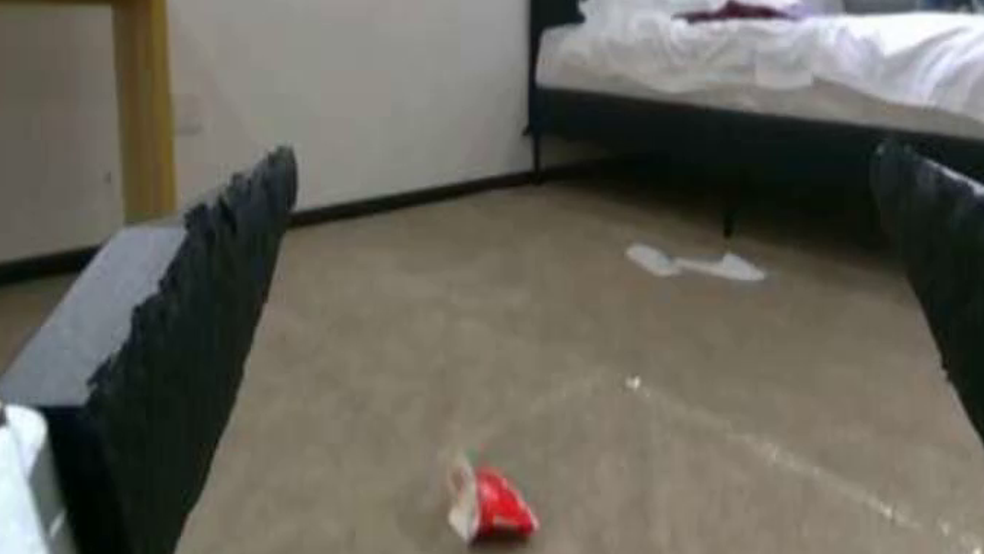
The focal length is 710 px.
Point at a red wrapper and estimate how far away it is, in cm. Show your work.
Position in the image: (489, 508)
Edge pixels: (487, 468), (494, 535)
Size in pixels = √((494 − 487)² + (535 − 468)²) = 67 px
True size ≈ 9.6 cm
Distance from the camera = focal length × true size / size in pixels = 710 × 9.6 / 67 = 101.7 cm
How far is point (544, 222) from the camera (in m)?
2.58
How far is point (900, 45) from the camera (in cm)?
195.3
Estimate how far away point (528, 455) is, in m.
1.20
